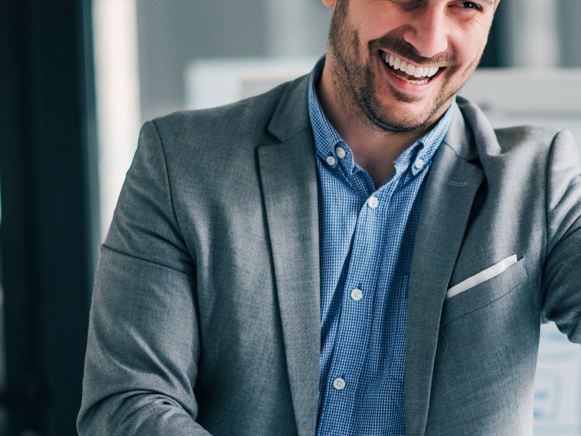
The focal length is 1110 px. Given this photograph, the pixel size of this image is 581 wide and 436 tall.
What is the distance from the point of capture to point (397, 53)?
55.5 inches

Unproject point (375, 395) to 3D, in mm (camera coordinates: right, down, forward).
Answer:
(105, 220, 1377)

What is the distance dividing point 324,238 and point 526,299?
27 centimetres

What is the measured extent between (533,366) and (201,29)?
257cm

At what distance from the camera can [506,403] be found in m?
1.37

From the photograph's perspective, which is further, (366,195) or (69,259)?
(69,259)

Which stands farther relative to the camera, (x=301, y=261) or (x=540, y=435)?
(x=540, y=435)

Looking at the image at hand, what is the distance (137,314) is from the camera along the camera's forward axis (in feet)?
4.45

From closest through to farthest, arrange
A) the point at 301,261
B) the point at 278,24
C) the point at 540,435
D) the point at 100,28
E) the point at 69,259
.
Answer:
1. the point at 301,261
2. the point at 540,435
3. the point at 69,259
4. the point at 278,24
5. the point at 100,28

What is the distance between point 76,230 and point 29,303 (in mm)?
219

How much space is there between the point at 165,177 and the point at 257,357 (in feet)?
0.85

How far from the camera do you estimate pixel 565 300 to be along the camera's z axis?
54.1 inches

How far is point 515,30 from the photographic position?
295cm

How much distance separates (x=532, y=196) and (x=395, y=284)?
0.21 metres

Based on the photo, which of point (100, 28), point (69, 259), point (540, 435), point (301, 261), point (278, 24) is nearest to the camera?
point (301, 261)

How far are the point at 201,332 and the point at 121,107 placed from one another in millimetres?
3282

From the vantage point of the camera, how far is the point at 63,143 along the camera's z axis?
284 cm

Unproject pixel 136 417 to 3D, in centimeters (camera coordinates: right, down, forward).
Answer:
(-18, 23, 131)

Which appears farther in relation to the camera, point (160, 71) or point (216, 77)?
point (160, 71)

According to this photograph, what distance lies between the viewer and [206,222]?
1.40 m

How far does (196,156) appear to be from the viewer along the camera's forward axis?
1.44 metres

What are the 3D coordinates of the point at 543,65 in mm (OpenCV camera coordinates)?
(693, -418, 3011)

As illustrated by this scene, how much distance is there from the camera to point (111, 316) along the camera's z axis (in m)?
1.38
